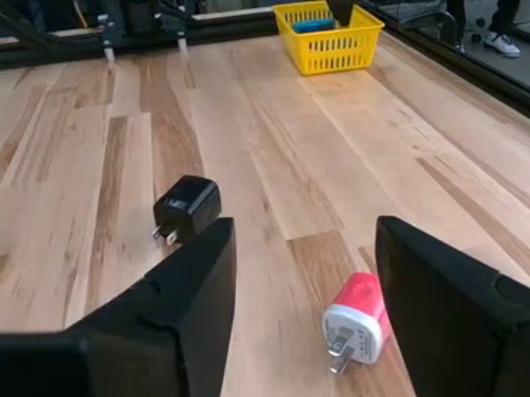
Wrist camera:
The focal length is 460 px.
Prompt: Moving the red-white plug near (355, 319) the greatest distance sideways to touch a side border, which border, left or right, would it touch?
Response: Left

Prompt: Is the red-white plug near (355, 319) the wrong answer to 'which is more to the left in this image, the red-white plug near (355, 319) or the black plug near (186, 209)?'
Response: Yes

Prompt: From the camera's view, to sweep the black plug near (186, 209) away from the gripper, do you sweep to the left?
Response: Yes

